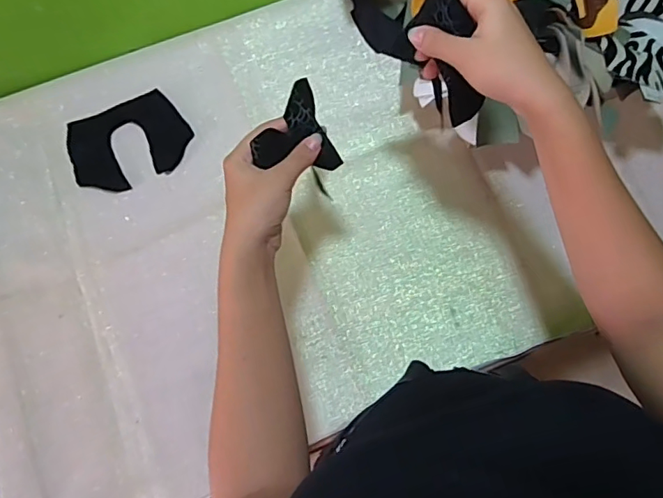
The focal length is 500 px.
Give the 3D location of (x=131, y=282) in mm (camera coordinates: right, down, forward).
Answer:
(-250, 43, 693)

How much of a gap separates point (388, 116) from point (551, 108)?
380mm

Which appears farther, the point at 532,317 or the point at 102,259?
the point at 102,259

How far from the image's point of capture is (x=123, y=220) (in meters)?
0.711

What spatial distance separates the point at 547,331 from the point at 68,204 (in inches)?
25.41

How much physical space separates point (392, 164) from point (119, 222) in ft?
1.207

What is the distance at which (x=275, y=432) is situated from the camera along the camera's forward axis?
1.337 ft

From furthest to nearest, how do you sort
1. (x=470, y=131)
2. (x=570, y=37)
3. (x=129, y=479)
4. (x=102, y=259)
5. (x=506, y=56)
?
(x=102, y=259)
(x=129, y=479)
(x=470, y=131)
(x=570, y=37)
(x=506, y=56)

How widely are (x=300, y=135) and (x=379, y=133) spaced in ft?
0.904

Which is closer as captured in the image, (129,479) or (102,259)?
(129,479)

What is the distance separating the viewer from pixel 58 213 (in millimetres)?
724

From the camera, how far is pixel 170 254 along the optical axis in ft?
2.308

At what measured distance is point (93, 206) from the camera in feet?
2.365

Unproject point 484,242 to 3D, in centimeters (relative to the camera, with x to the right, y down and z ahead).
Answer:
(20.3, -0.9, 63.9)

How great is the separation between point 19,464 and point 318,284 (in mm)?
403

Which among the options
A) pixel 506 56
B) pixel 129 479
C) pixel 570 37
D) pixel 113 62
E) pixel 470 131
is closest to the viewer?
pixel 506 56

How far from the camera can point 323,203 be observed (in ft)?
2.210

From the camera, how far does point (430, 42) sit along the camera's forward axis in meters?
0.364

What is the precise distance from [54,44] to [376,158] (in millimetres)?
448

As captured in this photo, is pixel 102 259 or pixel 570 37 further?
pixel 102 259

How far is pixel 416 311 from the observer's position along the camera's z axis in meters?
0.634

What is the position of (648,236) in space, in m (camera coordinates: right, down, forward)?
(0.238, -0.010, 0.347)

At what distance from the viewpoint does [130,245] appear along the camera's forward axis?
0.705 m
